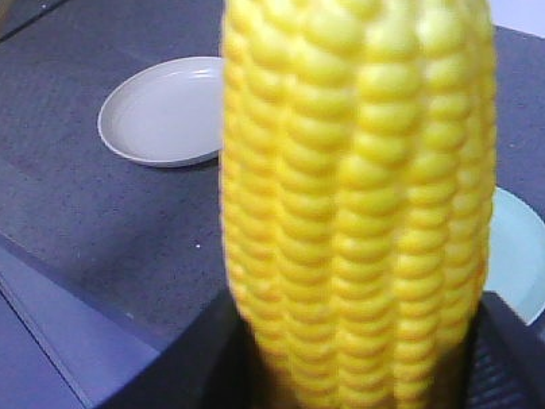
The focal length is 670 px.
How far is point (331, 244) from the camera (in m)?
0.09
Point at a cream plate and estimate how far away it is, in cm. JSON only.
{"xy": [162, 118], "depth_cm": 82.7}
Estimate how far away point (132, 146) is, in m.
0.79
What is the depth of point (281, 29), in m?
0.08
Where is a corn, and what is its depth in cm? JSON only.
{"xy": [359, 124], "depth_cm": 7.8}
